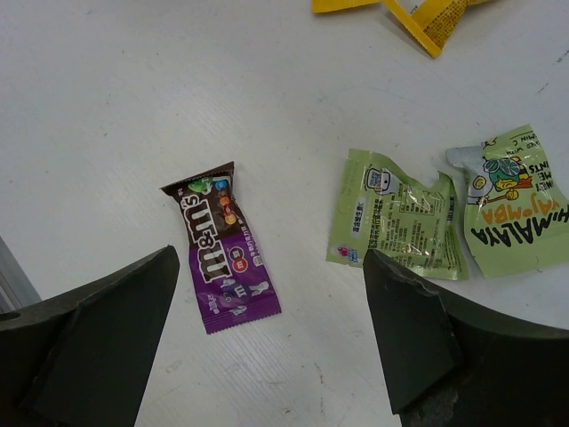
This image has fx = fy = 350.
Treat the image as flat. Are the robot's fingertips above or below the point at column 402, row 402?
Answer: Above.
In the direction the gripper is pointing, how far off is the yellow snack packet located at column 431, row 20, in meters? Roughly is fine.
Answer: 0.23 meters.
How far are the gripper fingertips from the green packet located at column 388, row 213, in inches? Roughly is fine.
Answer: 6 inches.
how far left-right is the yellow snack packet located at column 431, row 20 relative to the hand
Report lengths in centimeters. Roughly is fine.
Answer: Right: 13 centimeters.
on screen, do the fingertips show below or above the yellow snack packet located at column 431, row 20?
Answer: Below.
